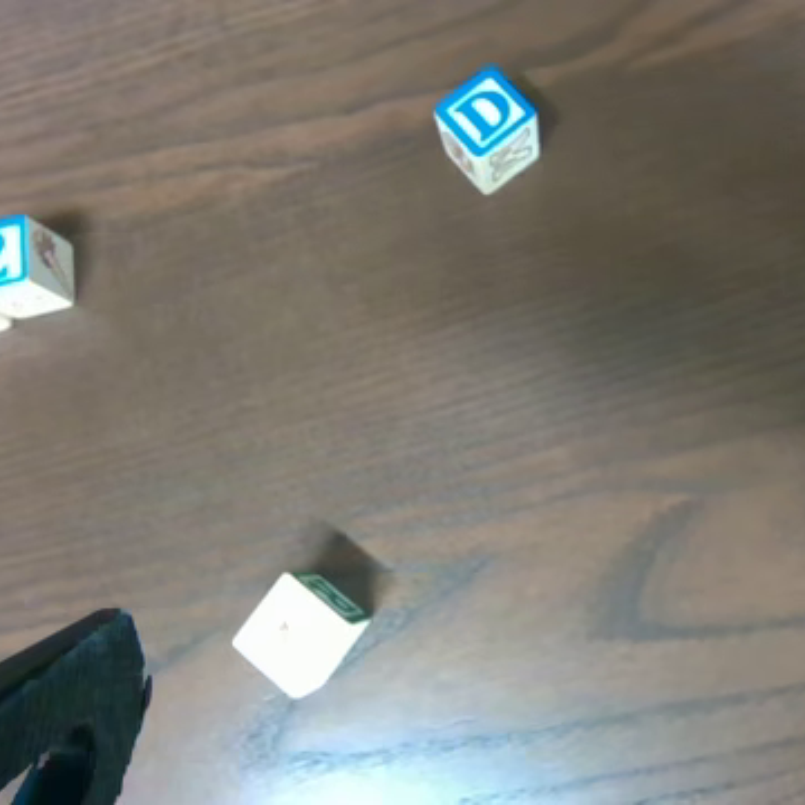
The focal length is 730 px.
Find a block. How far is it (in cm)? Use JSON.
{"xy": [486, 119], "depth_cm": 27.6}
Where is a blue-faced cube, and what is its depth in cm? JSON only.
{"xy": [14, 278], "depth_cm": 28.5}
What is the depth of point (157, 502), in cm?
29.1
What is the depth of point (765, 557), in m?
0.26
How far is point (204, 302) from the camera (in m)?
0.31
